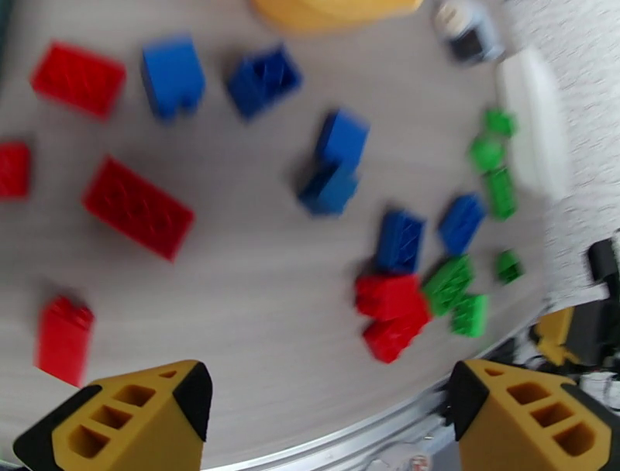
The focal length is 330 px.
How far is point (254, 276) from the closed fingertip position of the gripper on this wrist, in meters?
0.13

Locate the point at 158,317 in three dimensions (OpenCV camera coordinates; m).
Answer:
(-0.101, 0.056, 0.178)

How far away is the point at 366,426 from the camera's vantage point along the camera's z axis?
10.52 inches

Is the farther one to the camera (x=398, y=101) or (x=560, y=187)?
(x=560, y=187)

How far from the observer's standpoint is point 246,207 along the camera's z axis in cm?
21.4

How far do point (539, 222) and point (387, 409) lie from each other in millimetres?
446

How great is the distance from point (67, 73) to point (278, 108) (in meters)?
0.16

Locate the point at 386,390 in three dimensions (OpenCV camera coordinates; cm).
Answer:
(6.3, 15.6, 28.0)

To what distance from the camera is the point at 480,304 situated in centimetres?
31.2

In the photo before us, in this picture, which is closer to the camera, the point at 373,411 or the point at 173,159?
the point at 173,159

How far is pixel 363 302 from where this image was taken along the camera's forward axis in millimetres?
255

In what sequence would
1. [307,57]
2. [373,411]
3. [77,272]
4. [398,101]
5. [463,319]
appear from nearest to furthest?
[77,272], [307,57], [373,411], [398,101], [463,319]

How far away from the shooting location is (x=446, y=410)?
0.33m

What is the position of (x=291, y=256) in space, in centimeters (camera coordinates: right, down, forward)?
(-2.0, 2.0, 23.1)

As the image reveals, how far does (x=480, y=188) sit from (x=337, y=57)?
0.795 ft

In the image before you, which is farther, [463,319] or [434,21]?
[434,21]

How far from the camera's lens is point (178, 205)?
169mm

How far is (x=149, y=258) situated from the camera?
0.18 meters

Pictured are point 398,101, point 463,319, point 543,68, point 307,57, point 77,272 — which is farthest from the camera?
point 543,68

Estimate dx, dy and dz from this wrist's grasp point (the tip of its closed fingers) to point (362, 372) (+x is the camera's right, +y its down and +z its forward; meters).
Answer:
(0.034, 0.078, 0.174)

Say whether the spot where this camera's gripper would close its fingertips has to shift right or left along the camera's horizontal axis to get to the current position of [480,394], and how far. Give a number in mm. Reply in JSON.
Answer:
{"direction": "right", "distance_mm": 41}

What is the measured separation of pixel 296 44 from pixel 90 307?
0.805ft

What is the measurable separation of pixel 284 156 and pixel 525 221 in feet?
1.41

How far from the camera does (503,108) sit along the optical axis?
1.403 ft

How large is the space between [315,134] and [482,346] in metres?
0.35

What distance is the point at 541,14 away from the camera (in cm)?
47.9

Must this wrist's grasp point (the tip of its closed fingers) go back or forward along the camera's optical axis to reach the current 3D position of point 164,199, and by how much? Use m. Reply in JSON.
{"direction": "forward", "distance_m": 0.076}
